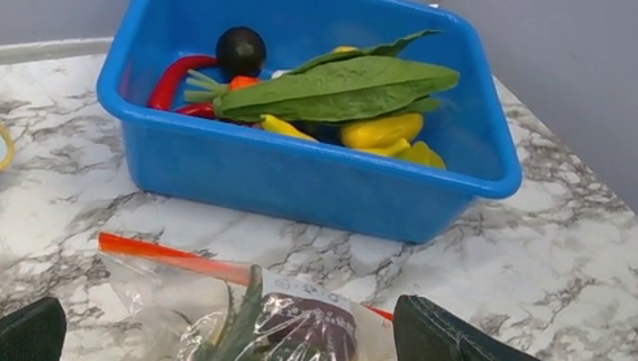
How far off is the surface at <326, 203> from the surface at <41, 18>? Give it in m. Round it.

0.42 meters

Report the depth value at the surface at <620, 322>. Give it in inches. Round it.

25 inches

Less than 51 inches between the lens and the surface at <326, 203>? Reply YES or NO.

YES

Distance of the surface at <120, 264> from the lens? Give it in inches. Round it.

19 inches

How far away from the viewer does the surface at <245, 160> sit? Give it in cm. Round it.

51 centimeters

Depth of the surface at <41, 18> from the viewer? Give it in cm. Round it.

67 centimeters

